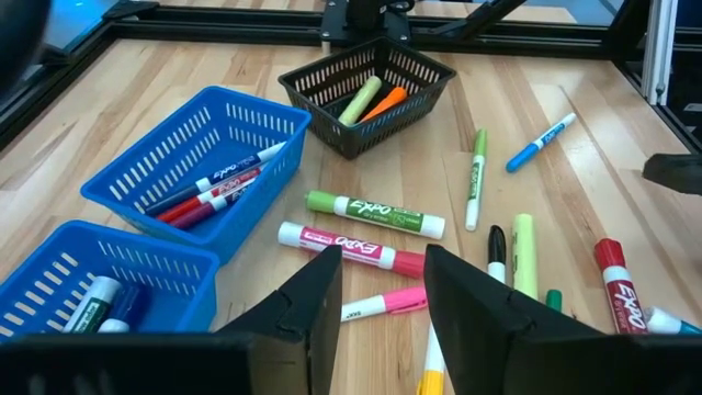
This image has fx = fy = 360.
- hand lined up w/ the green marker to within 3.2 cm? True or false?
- false
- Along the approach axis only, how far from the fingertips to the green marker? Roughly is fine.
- 18 cm
